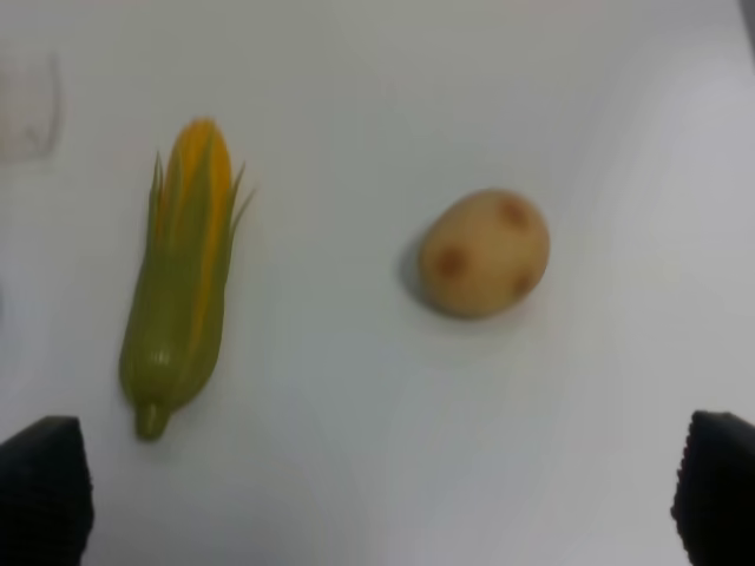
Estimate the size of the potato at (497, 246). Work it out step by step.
Physical size ≈ 7.4 cm
Endpoints: (422, 284), (544, 223)
Apparent size = √((544 − 422)² + (284 − 223)²) = 136 px
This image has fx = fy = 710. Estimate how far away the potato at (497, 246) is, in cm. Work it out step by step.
Distance from the camera = focal length × physical size ÷ apparent size = 710 × 7.4 ÷ 136 = 38.6 cm
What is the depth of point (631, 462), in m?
0.368
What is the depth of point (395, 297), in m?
0.420
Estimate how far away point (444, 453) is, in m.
0.371
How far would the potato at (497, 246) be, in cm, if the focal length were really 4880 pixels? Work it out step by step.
Distance from the camera = focal length × physical size ÷ apparent size = 4880 × 7.4 ÷ 136 = 265.5 cm
